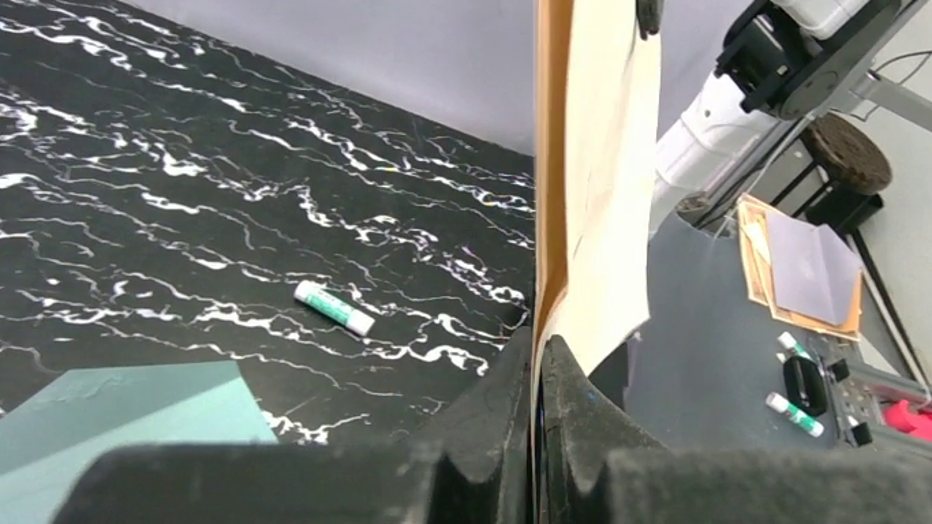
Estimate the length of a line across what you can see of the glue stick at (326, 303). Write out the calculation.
True span ≈ 8.3 cm
Endpoints: (297, 286), (369, 328)
Span in the image = sqrt((369 - 297)^2 + (328 - 286)^2) = 83 px
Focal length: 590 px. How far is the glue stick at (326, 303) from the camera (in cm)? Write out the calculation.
Depth = focal length * true span / span in the image = 590 * 8.3 / 83 = 59.0 cm
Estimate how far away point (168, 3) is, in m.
0.754
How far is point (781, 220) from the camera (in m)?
1.078
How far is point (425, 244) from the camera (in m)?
0.711
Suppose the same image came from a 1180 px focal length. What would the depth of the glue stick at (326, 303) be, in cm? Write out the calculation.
Depth = focal length * true span / span in the image = 1180 * 8.3 / 83 = 118.0 cm
